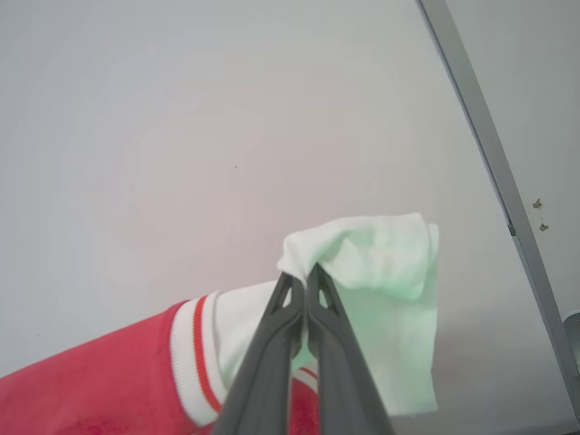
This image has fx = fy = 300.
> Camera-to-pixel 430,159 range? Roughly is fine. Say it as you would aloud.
Thirty-three centimetres.
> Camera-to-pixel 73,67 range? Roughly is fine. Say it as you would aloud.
Thirty-six centimetres.
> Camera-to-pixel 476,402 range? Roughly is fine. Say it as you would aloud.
Forty-four centimetres.
